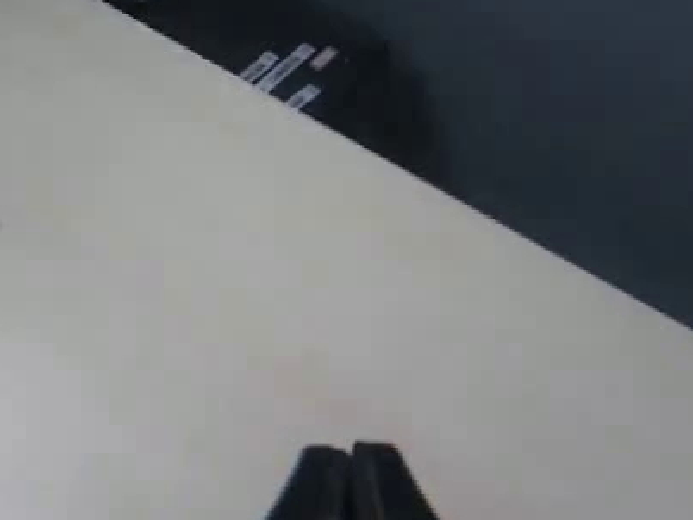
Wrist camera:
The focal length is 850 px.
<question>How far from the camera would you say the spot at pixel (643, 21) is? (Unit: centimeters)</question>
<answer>About 73.9 cm</answer>
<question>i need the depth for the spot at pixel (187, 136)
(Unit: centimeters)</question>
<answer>About 58.4 cm</answer>
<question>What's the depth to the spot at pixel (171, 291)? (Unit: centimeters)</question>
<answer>About 49.8 cm</answer>
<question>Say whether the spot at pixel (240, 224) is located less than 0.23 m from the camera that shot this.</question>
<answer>No</answer>
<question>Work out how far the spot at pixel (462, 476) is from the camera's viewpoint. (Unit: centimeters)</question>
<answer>About 42.9 cm</answer>
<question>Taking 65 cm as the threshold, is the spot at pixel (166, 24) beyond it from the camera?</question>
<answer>Yes</answer>
